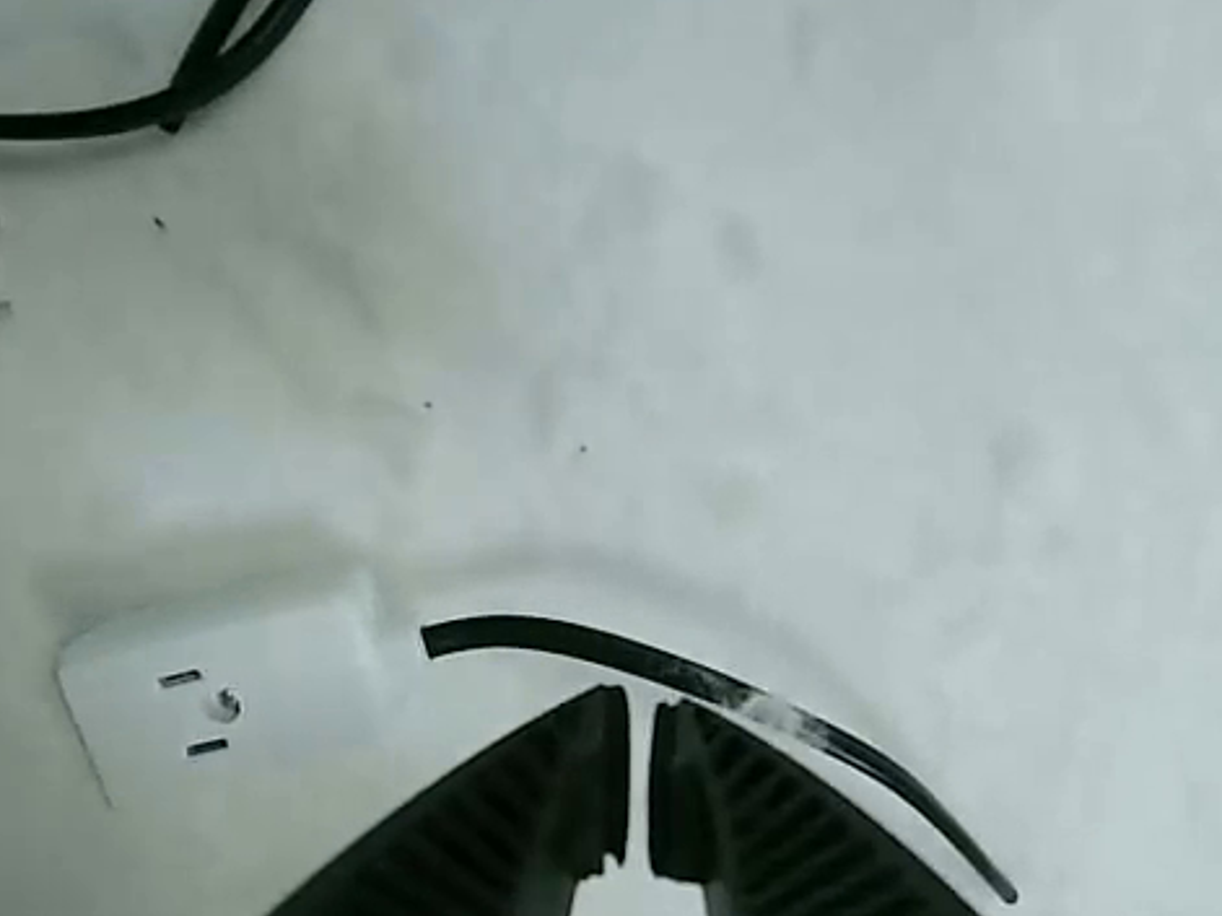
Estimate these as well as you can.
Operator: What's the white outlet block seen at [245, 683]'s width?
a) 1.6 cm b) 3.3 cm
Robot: b)
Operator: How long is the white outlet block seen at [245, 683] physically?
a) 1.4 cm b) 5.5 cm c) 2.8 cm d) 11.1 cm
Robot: b)
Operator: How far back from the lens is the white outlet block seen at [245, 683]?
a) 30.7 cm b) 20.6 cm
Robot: b)
